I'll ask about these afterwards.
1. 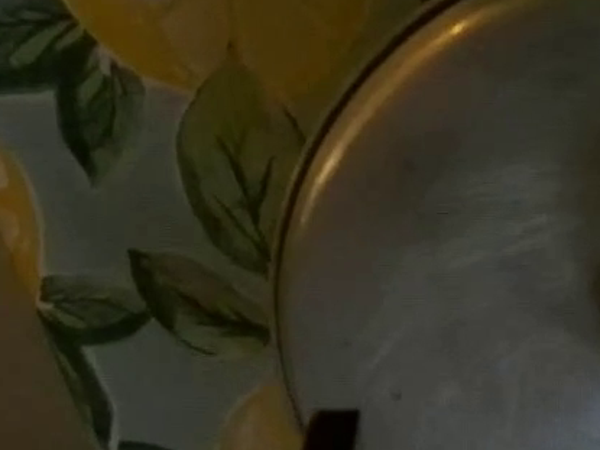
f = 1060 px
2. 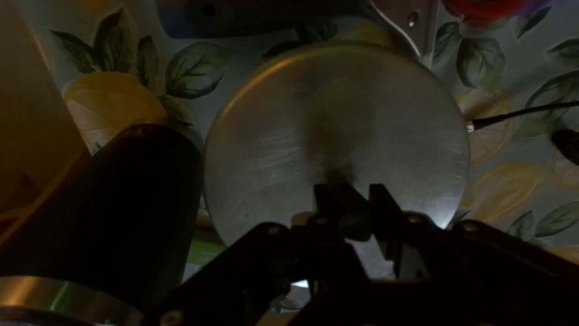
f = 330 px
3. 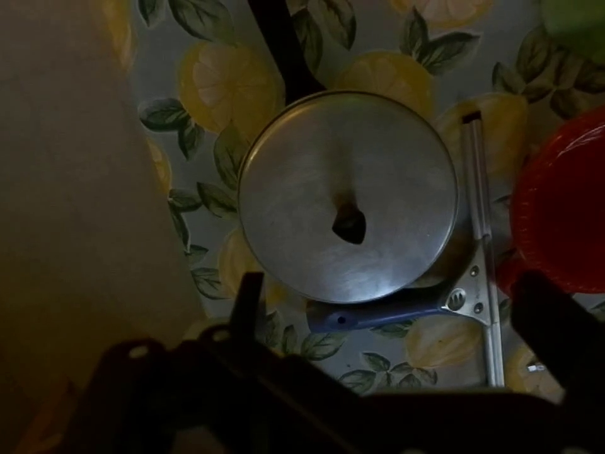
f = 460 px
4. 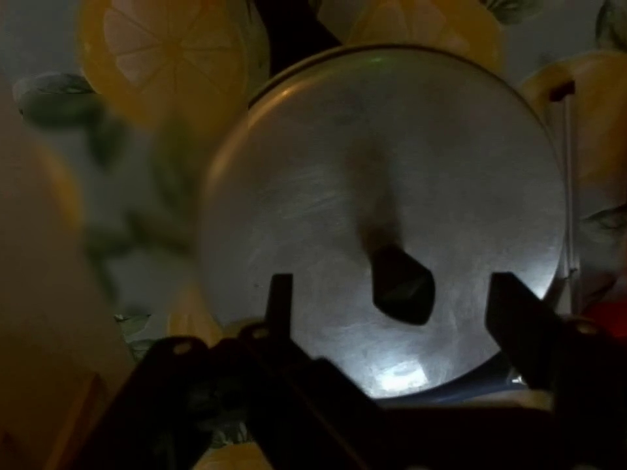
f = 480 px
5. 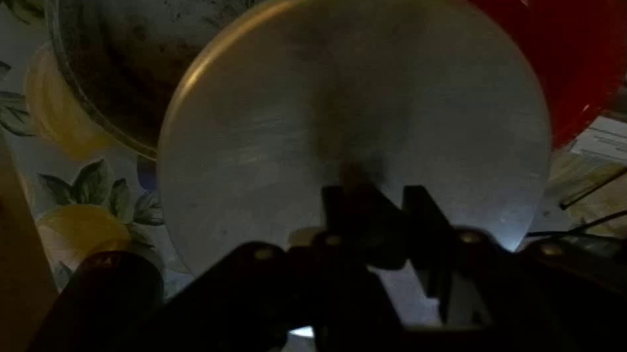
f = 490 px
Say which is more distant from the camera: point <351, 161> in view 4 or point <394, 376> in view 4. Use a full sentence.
Of the two, point <351, 161> in view 4 and point <394, 376> in view 4, the farther is point <394, 376> in view 4.
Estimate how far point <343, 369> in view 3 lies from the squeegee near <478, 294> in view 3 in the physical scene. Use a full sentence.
The distance separating the squeegee near <478, 294> in view 3 and point <343, 369> in view 3 is roughly 154mm.
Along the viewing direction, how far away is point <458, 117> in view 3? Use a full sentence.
Seen from the camera, point <458, 117> in view 3 lies at a depth of 365mm.
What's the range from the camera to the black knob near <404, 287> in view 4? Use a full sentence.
Seen from the camera, the black knob near <404, 287> in view 4 lies at a depth of 164mm.
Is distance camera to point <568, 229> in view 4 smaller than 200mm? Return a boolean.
False
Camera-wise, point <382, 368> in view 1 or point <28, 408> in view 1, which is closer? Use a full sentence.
The nearer to the camera, of point <382, 368> in view 1 and point <28, 408> in view 1, is point <382, 368> in view 1.
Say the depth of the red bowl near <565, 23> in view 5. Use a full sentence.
The z-distance from the camera to the red bowl near <565, 23> in view 5 is 311mm.
